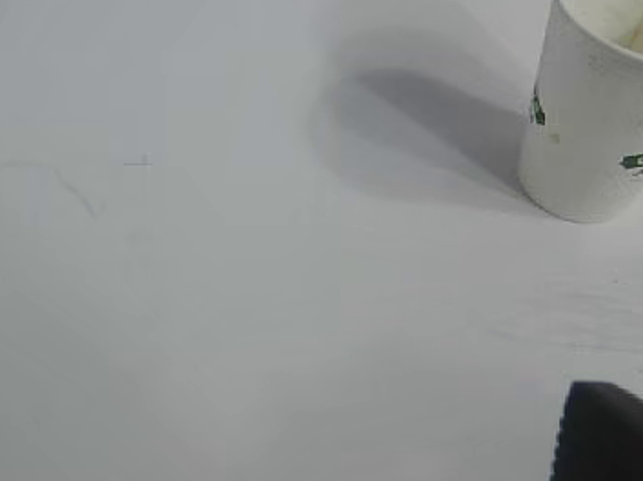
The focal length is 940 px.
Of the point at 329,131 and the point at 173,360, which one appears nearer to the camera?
the point at 173,360

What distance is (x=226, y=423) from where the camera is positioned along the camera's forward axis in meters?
0.38

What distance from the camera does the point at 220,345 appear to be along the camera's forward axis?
397mm

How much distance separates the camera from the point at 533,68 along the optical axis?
529 mm

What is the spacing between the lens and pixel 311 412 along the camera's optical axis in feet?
1.25

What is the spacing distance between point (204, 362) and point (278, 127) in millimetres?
145

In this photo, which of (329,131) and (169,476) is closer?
(169,476)

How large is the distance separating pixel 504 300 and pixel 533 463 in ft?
0.25

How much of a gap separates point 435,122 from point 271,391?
7.18 inches

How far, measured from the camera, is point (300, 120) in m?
0.49

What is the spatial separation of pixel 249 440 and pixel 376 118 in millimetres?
196

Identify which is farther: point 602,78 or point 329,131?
point 329,131

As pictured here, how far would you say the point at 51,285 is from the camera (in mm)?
409

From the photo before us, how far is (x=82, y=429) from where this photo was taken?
0.37 metres

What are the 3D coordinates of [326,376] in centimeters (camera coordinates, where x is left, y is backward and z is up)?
(-0.2, -39.2, -5.7)

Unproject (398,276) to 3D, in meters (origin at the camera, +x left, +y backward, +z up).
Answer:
(-0.034, -0.427, -0.016)

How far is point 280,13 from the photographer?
543 millimetres

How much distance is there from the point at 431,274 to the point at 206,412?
0.12 m

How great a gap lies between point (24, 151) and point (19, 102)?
3.7 cm

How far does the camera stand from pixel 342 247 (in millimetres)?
436

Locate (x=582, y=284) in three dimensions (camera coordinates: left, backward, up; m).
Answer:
(-0.116, -0.432, -0.019)
